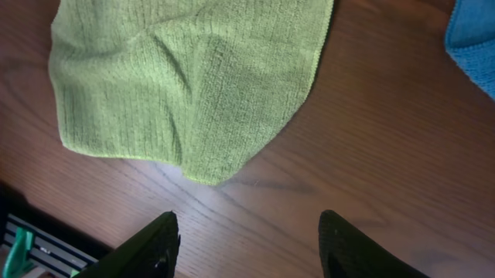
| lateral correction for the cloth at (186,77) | Left |
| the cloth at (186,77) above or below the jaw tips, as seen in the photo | Above |
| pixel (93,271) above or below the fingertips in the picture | Below |
